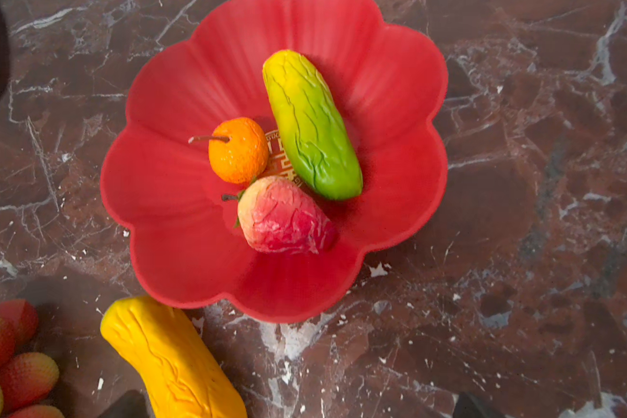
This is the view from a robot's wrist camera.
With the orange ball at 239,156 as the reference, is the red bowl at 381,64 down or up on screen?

up

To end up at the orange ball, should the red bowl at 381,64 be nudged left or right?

left

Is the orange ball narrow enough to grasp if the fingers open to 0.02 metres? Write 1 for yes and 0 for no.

0

